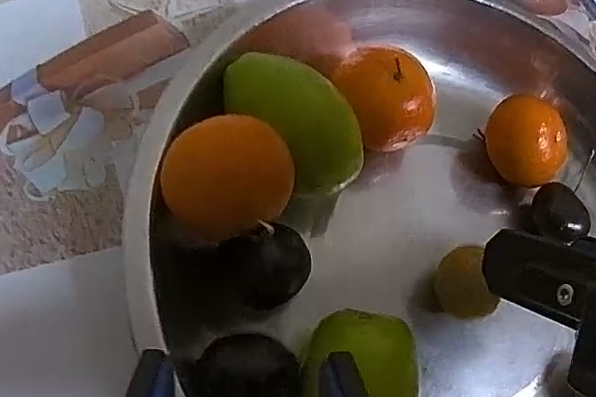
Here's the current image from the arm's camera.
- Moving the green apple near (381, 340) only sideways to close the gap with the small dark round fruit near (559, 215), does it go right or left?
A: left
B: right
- B
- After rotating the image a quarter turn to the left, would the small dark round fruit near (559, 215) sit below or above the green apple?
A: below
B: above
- B
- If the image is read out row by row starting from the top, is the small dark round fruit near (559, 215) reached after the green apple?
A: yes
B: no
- B
